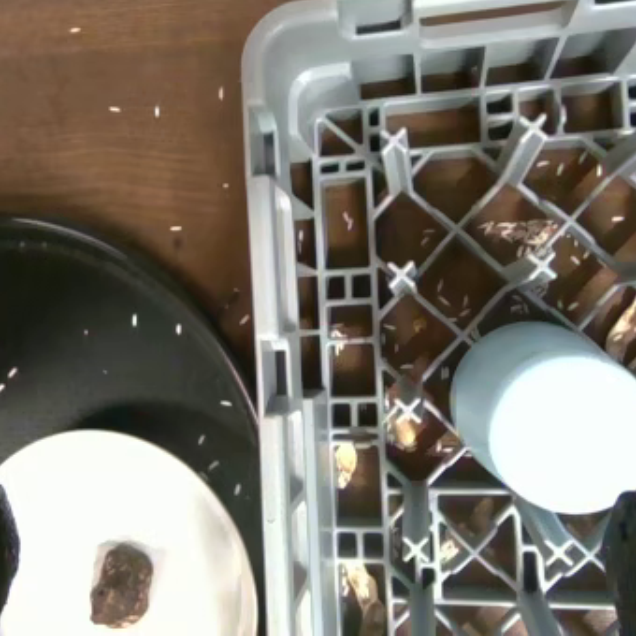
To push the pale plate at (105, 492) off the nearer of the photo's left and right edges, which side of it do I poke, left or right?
Right.
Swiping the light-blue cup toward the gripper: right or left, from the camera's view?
Left.
